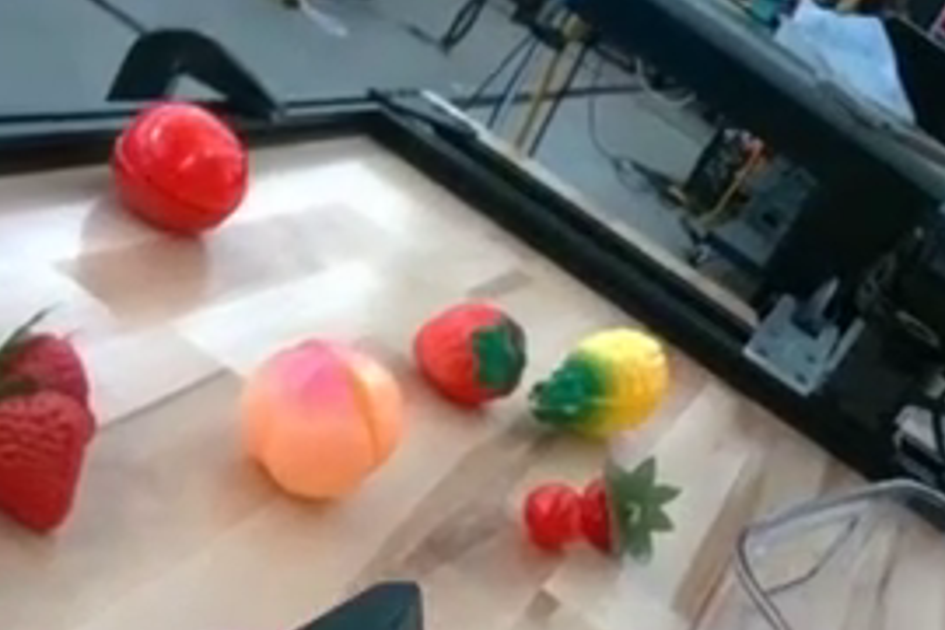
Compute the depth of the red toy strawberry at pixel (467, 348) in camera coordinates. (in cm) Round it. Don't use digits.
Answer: Forty-eight centimetres
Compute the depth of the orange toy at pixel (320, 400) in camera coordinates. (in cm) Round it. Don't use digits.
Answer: Thirty-seven centimetres
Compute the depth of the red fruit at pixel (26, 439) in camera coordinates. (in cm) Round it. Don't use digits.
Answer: Thirty centimetres
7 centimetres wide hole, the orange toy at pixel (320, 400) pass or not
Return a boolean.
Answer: True
